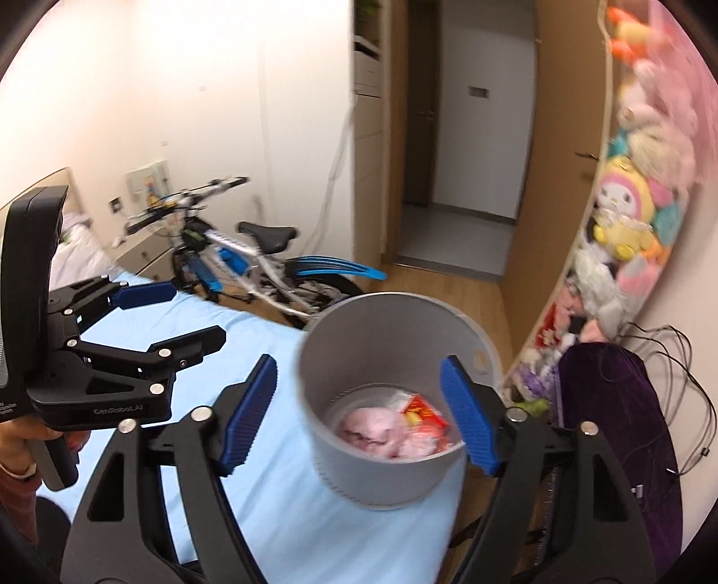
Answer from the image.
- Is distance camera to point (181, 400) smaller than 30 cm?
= No.
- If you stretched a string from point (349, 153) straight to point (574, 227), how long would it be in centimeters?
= 89.0
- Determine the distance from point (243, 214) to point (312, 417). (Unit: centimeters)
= 133.2
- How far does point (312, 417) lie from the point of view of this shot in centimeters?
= 22.4
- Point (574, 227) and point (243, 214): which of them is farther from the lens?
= point (243, 214)
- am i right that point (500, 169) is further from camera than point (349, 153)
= Yes.
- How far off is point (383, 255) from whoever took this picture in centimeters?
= 188.4
